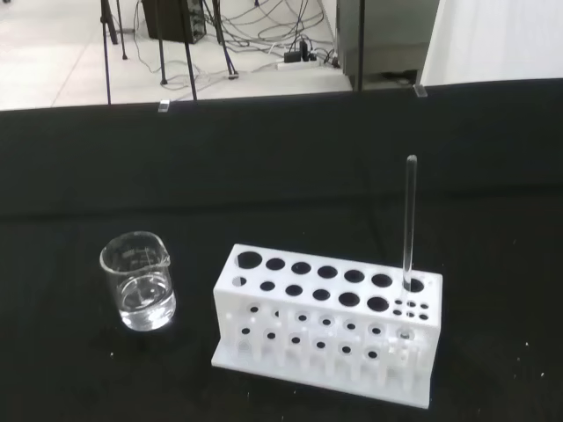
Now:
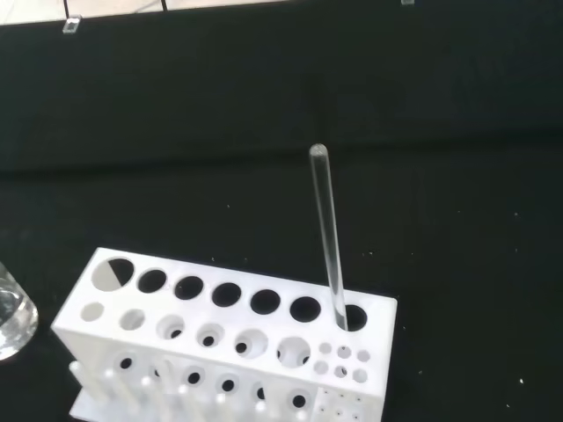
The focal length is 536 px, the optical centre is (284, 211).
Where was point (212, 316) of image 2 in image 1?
[320, 284]
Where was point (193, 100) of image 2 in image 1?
[266, 160]
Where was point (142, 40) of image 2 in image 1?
[221, 118]
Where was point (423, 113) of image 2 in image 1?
[442, 172]
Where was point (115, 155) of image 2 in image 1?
[214, 197]
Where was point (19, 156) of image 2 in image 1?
[141, 197]
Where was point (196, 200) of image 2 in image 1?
[279, 227]
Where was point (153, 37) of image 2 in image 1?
[229, 116]
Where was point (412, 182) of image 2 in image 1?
[438, 217]
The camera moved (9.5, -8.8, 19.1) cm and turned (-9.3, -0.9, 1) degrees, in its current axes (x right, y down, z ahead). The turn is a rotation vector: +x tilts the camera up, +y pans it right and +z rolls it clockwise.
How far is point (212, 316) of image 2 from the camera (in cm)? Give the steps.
Match in image 1: (320, 284)
Lens distortion: small
Without the rotation = (320, 284) rotated by (9.3, 0.9, -1) degrees = (329, 196)
Disparity in y = 196 - 316 = -120 px
Pixels from centre = 196 - 211 = -15 px
Depth = (focal length × move down - pixels from centre × move ahead) / disparity = (536 × (-8.8) - (-15) × 19.1) / (-120) = (-4716.8 - (-286.5)) / (-120) = -4430.3 / (-120) = 36.9 cm
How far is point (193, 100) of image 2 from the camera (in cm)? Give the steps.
Match in image 1: (266, 160)
Lens distortion: small
Without the rotation = (266, 160) rotated by (9.3, 0.9, -1) degrees = (272, 70)
Disparity in x = 272 - 193 = 79 px
Pixels from centre = 272 - 284 = -12 px
Depth = (focal length × move right - pixels from centre × move ahead) / disparity = (536 × 9.5 - (-12) × 19.1) / 79 = (5092 - (-229.2)) / 79 = 5321.2 / 79 = 67.4 cm
